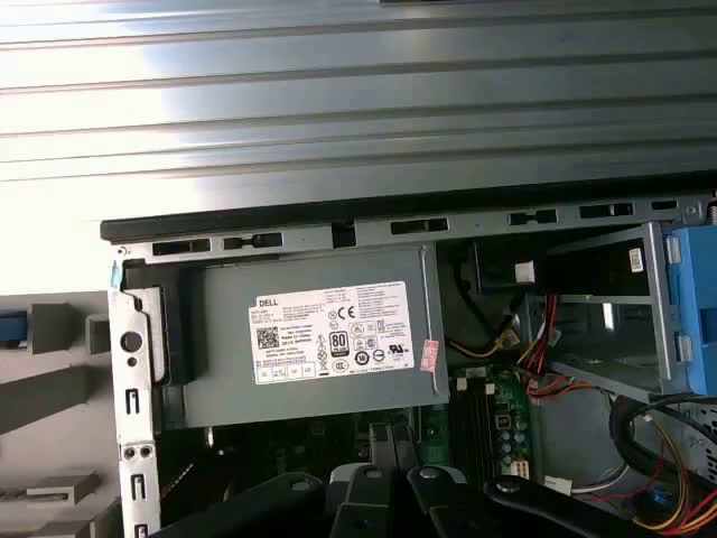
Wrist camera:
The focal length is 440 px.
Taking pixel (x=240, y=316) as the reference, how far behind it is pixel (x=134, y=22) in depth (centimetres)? 16 centimetres.
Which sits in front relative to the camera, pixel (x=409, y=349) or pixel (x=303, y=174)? Pixel (x=409, y=349), it seems.
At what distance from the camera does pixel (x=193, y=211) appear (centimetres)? Somewhere near 37 centimetres.
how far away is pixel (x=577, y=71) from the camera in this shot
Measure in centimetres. It's 39 centimetres away.
